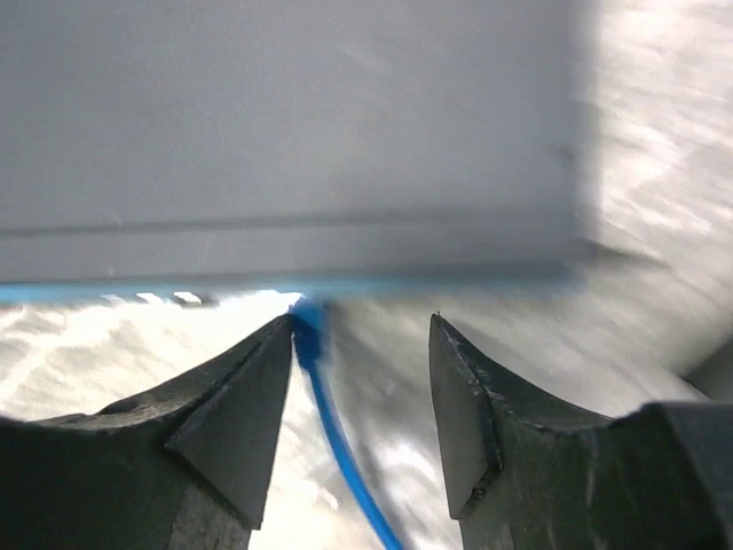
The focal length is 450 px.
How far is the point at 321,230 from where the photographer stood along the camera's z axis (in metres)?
0.17

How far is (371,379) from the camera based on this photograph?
0.17 metres

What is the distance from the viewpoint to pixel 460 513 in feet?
0.30

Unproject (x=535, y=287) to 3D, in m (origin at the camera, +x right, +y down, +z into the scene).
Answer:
(0.057, 0.005, 0.161)

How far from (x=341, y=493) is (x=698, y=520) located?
0.568 ft

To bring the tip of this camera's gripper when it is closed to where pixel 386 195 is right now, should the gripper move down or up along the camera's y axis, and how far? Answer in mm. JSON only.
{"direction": "up", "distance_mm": 46}

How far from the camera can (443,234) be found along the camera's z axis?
16.2 centimetres

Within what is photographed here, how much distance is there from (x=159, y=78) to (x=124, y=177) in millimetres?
40

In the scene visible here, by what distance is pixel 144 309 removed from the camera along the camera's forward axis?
0.18 meters

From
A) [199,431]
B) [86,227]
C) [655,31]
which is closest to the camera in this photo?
[199,431]

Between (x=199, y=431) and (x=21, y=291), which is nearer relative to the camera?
(x=199, y=431)

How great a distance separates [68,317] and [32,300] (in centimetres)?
1.7

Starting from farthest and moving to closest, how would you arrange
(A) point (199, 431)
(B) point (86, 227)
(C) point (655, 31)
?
1. (B) point (86, 227)
2. (C) point (655, 31)
3. (A) point (199, 431)

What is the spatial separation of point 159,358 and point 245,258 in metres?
0.06

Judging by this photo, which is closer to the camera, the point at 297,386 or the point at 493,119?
the point at 493,119

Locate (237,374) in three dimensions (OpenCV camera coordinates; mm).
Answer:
(-29, 21, 95)

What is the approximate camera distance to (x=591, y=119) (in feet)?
0.50

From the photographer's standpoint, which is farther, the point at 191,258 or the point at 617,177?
the point at 191,258

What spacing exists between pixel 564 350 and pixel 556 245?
0.04 m

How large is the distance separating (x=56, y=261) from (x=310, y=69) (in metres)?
0.13

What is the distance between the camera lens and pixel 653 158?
15.1cm

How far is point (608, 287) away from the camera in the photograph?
15.9 centimetres

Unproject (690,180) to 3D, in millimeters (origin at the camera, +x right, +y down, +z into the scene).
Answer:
(106, -31, 151)

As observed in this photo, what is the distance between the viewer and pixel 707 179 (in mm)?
150

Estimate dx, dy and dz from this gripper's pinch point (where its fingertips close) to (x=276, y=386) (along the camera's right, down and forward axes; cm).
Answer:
(-2.2, 1.3, -2.4)

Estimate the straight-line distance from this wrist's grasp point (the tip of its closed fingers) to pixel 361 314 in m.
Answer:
0.02

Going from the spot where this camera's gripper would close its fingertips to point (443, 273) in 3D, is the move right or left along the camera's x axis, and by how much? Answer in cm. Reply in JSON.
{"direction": "right", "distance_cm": 3.0}
